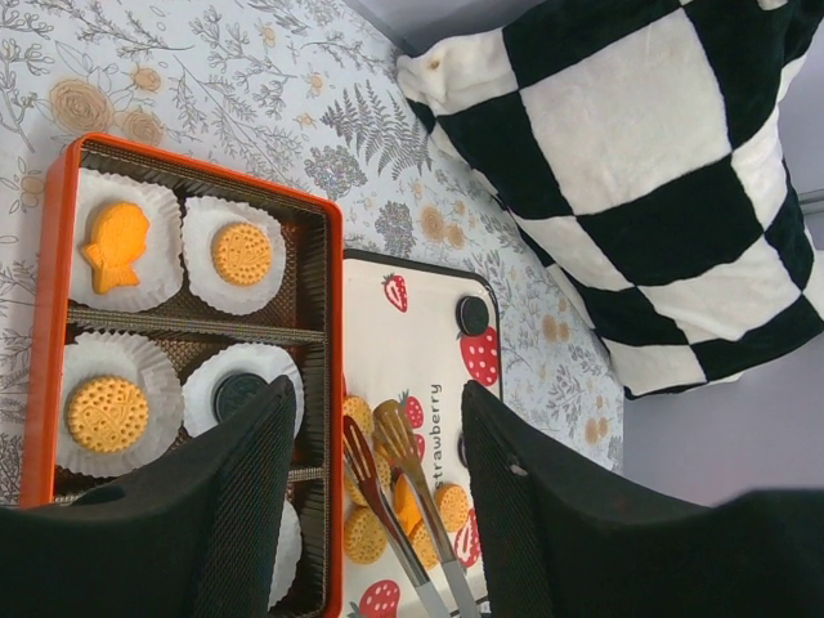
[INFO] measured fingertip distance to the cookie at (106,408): 10.5 in
